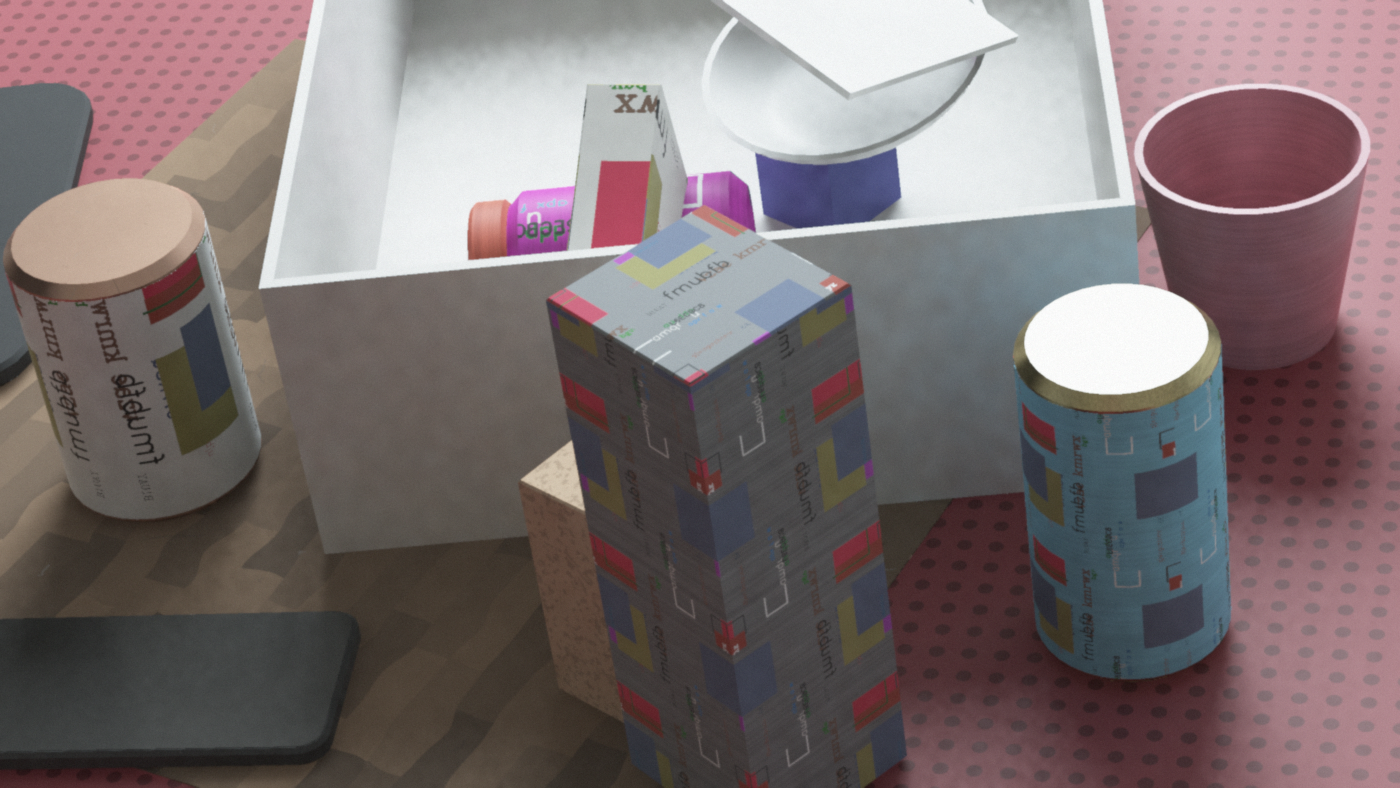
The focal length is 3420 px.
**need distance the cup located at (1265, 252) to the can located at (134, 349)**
Around 1.3 ft.

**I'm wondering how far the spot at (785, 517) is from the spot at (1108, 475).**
approx 0.4 ft

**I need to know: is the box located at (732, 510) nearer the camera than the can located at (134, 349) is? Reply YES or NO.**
YES

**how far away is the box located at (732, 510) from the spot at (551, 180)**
Just about 1.4 ft.

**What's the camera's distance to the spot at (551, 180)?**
Approximately 4.7 ft.

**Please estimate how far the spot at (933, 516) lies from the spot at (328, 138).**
Estimated: 0.9 ft.

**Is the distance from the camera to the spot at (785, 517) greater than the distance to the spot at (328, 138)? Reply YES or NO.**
NO

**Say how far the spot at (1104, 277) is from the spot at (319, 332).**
I get 0.9 ft.

